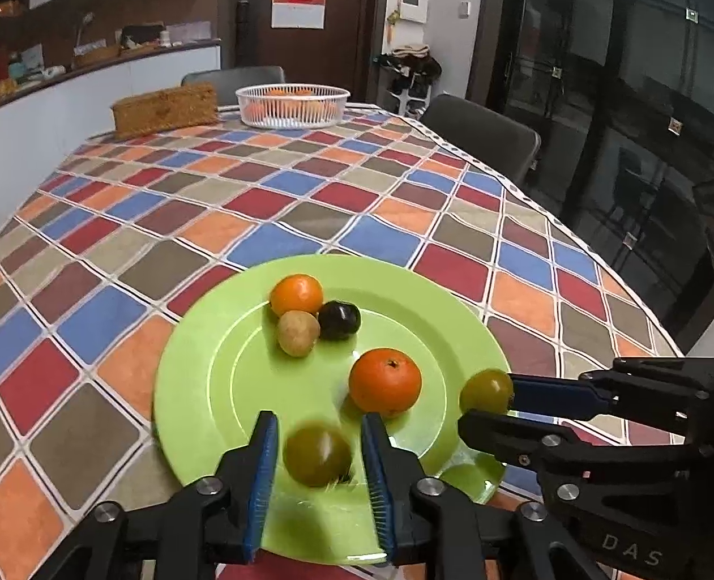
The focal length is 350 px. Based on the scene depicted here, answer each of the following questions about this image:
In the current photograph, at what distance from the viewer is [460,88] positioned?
1.666 metres

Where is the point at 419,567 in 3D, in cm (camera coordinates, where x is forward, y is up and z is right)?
(12.8, -13.2, 3.5)

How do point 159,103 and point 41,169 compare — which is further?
point 41,169

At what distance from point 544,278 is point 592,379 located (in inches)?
9.47

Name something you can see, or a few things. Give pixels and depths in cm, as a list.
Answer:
- green plate (210, 379): 18.4 cm
- dark plum (339, 319): 22.0 cm
- blurred green-brown fruit (317, 456): 10.4 cm
- tan fruit (297, 333): 20.1 cm
- checkered cloth (267, 214): 36.3 cm
- wicker box (165, 109): 63.3 cm

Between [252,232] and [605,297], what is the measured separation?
41.1 centimetres

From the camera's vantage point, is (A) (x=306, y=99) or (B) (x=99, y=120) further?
(B) (x=99, y=120)

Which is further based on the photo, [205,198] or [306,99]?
[306,99]

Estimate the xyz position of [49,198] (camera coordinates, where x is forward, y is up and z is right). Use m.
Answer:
(0.398, 0.177, -0.500)

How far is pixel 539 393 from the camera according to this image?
0.467 feet

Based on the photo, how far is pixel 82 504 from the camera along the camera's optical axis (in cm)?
11.7

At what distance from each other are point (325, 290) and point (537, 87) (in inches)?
67.99

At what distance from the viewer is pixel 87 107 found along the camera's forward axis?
1.180 m

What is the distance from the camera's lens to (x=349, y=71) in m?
2.033

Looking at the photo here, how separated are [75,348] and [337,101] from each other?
0.694 m

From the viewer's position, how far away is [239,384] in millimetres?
192

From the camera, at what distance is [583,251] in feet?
1.391

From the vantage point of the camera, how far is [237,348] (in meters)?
0.209
